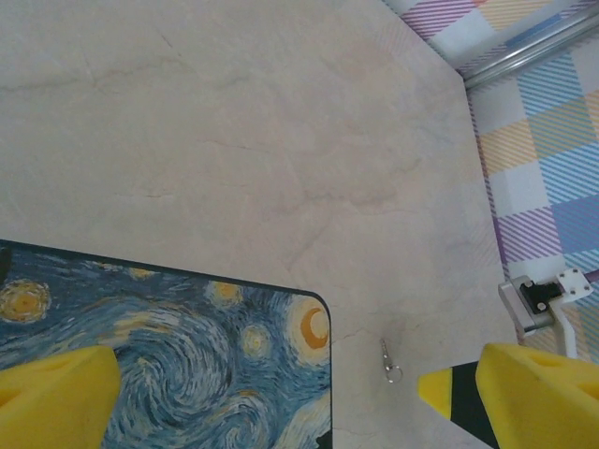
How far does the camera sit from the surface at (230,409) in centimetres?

Estimated at 14.1cm.

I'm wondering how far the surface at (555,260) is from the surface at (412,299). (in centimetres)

I get 40.2cm.

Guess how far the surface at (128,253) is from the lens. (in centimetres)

It's roughly 20.3cm from the lens.

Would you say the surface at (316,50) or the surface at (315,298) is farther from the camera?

The surface at (316,50) lies farther out.

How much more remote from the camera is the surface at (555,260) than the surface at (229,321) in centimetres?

47.8cm farther.

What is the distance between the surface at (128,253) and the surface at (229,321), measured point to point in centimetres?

Approximately 8.7cm.

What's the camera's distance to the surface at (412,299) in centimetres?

39.3cm, roughly.

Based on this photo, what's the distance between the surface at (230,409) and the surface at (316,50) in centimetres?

35.3cm or so.

